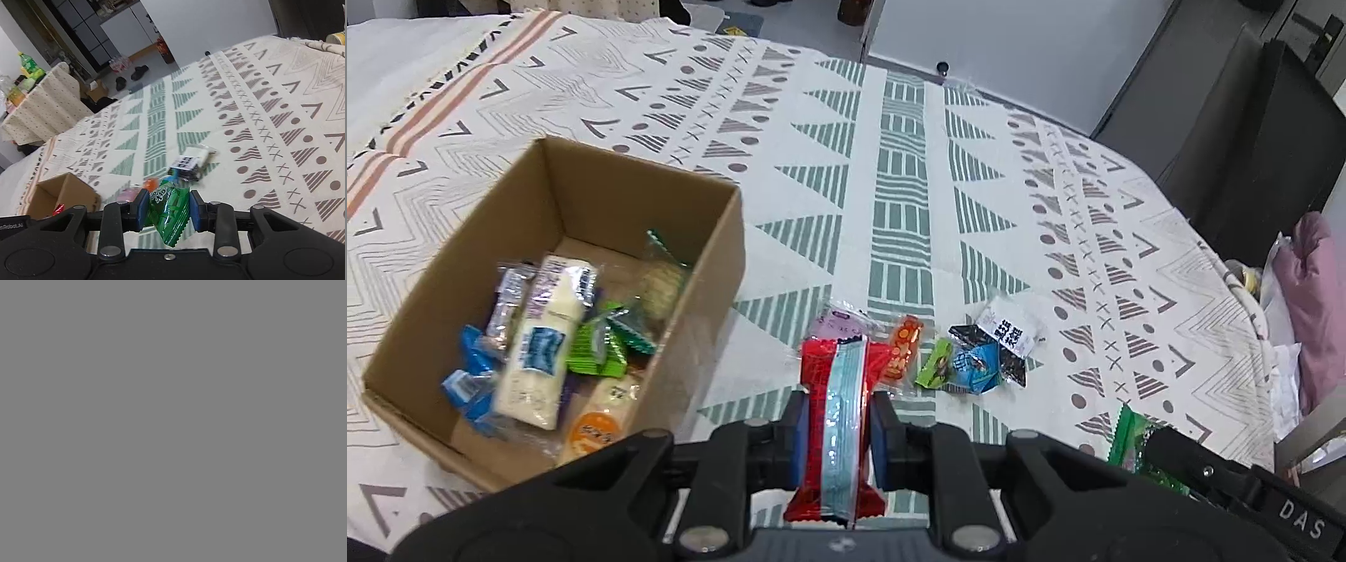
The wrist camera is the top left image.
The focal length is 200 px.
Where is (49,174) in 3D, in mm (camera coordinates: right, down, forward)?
(-466, 127, 647)

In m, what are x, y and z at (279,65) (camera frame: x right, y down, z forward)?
(0.260, -0.182, 0.411)

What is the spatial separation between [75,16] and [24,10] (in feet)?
3.283

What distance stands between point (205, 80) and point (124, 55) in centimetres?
246.3

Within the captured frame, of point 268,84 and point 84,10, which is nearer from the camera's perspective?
point 268,84

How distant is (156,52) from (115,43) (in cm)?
63.5

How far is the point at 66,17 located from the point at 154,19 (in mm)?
2329

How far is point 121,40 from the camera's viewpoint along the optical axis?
2484 millimetres

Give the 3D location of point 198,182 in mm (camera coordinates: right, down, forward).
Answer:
(43, 70, 325)

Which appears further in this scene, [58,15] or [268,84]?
[58,15]

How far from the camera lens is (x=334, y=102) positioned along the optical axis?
26.8cm

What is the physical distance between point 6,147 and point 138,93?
1609 mm

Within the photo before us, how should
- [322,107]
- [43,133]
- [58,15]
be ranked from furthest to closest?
[58,15] > [43,133] > [322,107]

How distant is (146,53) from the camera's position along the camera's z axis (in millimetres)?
2608

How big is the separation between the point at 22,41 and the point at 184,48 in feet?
5.172

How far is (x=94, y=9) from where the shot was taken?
247.6 cm

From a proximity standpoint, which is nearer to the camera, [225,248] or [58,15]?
[225,248]

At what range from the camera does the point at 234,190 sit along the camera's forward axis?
0.922 ft

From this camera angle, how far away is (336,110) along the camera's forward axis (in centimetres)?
25.9

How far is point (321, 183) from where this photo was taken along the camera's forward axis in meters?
0.211

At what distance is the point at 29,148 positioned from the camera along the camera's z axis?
1338 mm

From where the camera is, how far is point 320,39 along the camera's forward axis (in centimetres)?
43.7

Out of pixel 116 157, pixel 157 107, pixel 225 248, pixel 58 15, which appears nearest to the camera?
pixel 225 248
